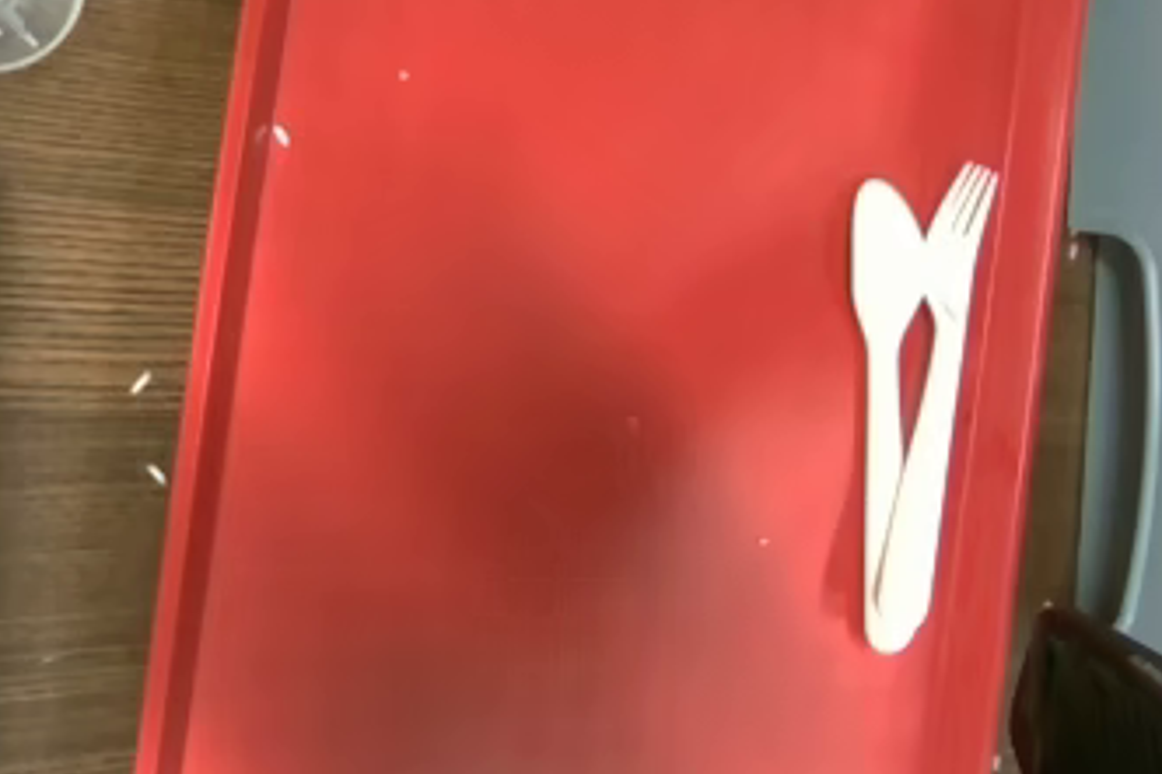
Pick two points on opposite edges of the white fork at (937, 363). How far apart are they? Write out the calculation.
Physical size ≈ 16.6 cm
Endpoints: (892, 648), (969, 167)
Apparent size = √((969 − 892)² + (648 − 167)²) = 487 px
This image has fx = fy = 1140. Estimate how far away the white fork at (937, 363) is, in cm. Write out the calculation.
Depth = focal length × physical size / apparent size = 1140 × 16.6 / 487 = 38.9 cm
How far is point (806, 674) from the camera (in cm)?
37.1
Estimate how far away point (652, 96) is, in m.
0.34
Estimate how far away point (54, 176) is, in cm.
26.4
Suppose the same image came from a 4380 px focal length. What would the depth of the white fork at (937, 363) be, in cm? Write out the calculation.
Depth = focal length × physical size / apparent size = 4380 × 16.6 / 487 = 149.3 cm
